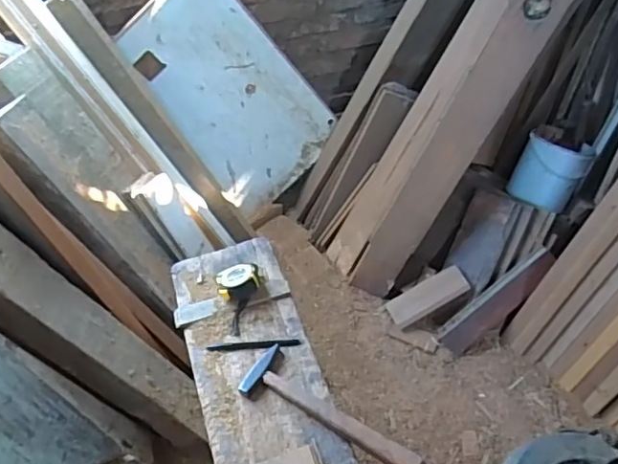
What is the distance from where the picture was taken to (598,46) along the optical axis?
4.999 feet

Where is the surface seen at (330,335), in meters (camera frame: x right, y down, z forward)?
(0.058, 0.280, 1.537)

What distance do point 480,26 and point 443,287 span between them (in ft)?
2.215

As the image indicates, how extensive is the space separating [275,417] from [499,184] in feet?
3.875

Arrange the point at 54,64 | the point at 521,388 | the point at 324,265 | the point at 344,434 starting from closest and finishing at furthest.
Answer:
the point at 344,434, the point at 54,64, the point at 521,388, the point at 324,265

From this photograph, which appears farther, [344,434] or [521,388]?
[521,388]

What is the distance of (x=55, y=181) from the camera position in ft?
3.714

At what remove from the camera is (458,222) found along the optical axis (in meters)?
1.589

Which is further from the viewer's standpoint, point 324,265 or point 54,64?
point 324,265

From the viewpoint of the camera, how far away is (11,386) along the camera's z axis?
2.649 ft

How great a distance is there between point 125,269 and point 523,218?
3.326ft

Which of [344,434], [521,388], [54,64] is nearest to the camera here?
[344,434]

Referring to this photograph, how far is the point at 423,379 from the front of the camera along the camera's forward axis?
1493 millimetres

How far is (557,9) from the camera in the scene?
120.6cm

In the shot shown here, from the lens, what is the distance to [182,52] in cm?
145.4

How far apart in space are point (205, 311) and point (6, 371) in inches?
11.96

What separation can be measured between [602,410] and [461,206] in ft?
2.026

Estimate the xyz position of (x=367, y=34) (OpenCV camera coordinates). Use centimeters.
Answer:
(17.8, -59.8, 170.2)

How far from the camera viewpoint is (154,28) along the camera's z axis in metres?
1.394

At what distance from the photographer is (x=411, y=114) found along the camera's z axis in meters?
1.512

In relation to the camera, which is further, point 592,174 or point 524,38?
point 592,174

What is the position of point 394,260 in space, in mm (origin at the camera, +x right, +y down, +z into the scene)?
(236, 79, 1562)

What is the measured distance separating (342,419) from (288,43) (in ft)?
3.858
